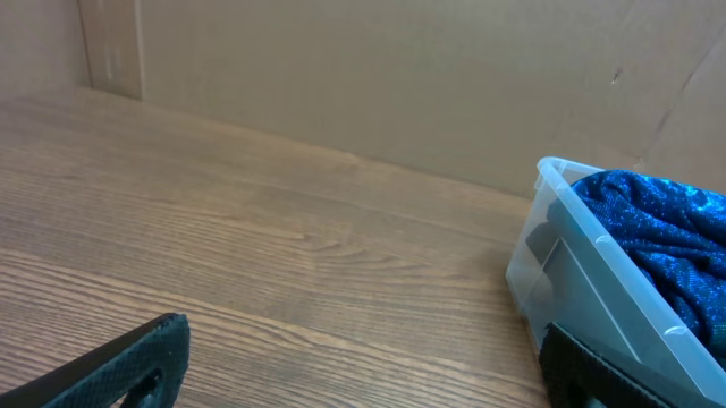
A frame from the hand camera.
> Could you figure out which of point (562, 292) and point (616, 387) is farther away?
point (562, 292)
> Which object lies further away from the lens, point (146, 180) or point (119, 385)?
point (146, 180)
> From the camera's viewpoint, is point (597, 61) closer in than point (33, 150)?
no
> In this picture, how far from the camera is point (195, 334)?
27.1 cm
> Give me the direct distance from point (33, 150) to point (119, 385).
50.7 cm
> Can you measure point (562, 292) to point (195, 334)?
29.0 cm
